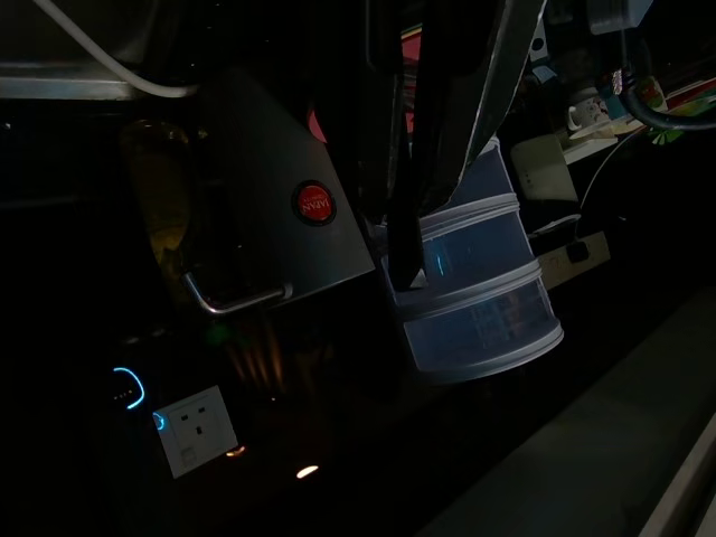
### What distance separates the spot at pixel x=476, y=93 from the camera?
66 millimetres

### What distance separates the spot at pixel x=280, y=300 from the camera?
429 millimetres

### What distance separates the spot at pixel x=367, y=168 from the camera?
77 millimetres

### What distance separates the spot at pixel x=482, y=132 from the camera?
72 millimetres

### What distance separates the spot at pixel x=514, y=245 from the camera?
606 millimetres

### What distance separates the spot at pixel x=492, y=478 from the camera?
716 millimetres

